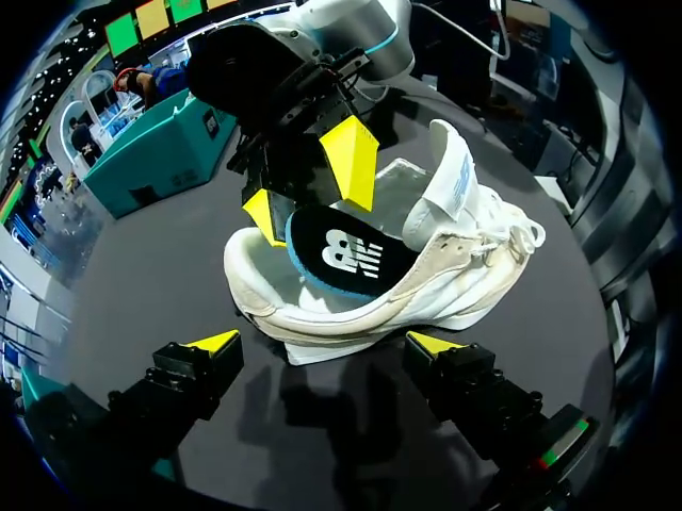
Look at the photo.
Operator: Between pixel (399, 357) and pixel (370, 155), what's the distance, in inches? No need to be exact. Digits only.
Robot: 6
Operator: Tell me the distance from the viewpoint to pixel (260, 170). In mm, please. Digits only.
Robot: 130
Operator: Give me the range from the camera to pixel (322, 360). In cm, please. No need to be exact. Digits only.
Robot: 18
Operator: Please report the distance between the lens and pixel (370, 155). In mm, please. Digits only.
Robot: 99
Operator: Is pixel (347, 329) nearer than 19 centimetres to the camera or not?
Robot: yep
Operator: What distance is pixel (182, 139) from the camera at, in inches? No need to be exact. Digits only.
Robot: 10
